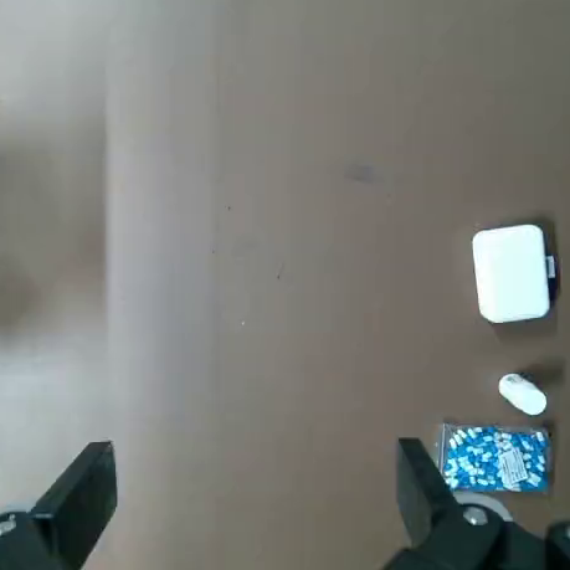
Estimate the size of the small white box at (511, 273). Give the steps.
Real size: about 10.6 cm
Edge pixels: (506, 228), (517, 320)
Apparent size = sqrt((517 - 506)^2 + (320 - 228)^2) = 93 px
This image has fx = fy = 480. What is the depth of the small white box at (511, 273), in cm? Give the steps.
Distance from the camera = focal length * real size / apparent size = 480 * 10.6 / 93 = 54.7 cm
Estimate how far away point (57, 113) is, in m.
0.568
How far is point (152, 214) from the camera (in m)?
0.578
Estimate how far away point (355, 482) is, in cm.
60.5
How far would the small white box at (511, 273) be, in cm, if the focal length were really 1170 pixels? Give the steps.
Distance from the camera = focal length * real size / apparent size = 1170 * 10.6 / 93 = 133.4 cm
